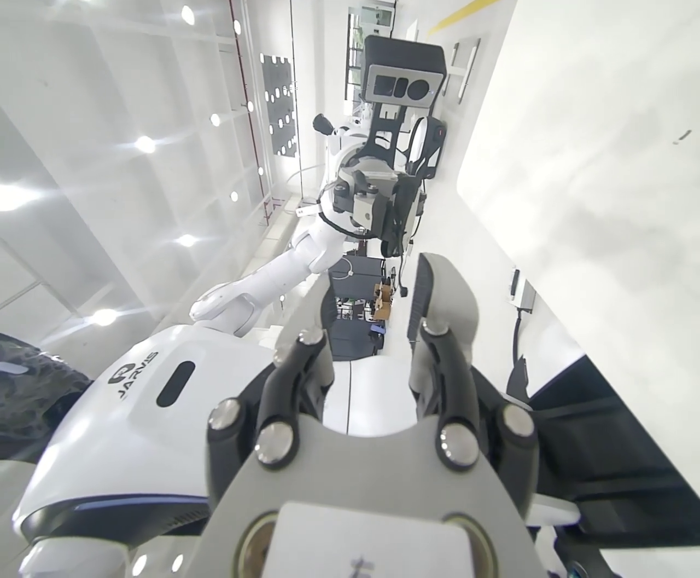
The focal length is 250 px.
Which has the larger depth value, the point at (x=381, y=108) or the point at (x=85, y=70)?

point at (x=85, y=70)

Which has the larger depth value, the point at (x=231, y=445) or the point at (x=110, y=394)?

point at (x=110, y=394)

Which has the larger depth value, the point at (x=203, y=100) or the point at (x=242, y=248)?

point at (x=242, y=248)

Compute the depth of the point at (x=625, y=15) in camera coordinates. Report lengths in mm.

267

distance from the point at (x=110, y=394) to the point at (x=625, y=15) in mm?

790

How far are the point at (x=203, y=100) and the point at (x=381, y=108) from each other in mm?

6963

